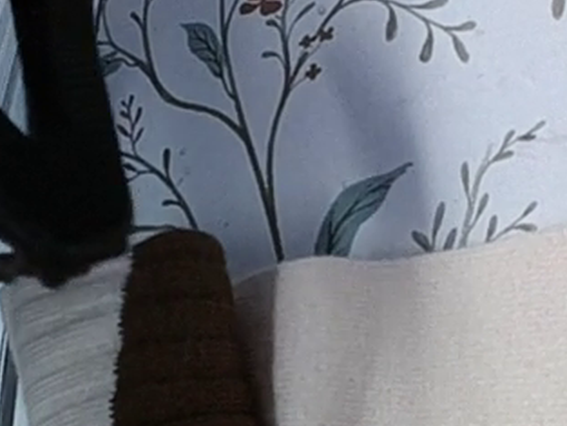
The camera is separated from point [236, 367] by 9.6cm.
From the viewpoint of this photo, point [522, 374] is 9.1cm away.
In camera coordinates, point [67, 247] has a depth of 6.3cm.
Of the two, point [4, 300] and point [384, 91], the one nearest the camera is point [4, 300].
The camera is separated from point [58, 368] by 9.1cm.
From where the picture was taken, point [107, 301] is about 9.3cm away.
